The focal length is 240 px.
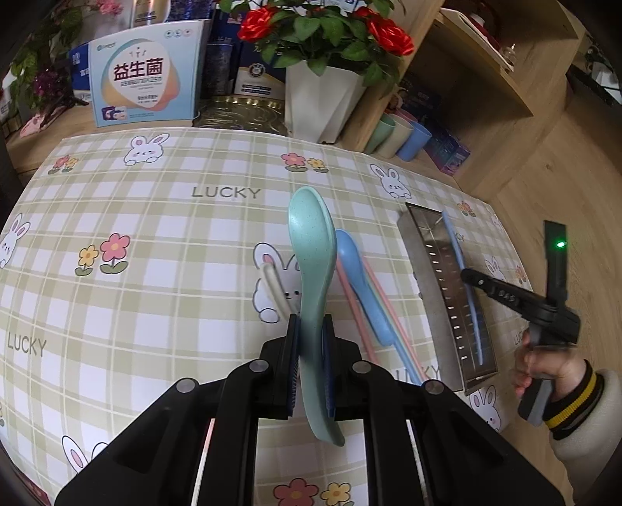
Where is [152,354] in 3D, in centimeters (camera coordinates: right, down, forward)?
(-14.3, 8.7, 17.1)

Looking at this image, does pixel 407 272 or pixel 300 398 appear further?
pixel 407 272

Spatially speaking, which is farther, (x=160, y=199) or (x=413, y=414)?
(x=160, y=199)

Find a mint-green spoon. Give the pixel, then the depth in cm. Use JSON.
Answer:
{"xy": [313, 249], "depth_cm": 12.9}

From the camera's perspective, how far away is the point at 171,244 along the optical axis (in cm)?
23.5

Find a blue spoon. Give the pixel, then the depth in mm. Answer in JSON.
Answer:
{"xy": [356, 268], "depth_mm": 273}

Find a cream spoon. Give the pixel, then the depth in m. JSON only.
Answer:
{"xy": [274, 286], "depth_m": 0.248}

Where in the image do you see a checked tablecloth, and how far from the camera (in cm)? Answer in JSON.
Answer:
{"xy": [163, 249], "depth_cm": 22.9}

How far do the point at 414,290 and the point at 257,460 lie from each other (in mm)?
281

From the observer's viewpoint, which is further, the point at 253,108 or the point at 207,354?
the point at 253,108

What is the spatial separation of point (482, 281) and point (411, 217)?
0.143 metres

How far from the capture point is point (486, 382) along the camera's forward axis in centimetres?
21.3

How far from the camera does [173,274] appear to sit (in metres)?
0.218

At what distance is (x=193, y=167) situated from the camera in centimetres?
30.5

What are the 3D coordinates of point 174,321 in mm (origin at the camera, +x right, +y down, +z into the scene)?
(-128, 59, 195)

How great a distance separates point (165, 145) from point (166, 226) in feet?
0.596

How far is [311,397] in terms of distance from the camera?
0.103 m

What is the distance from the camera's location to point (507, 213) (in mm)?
566

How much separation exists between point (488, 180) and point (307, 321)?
2.433ft

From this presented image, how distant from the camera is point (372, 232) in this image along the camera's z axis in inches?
13.36

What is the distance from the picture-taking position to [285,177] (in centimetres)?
34.8
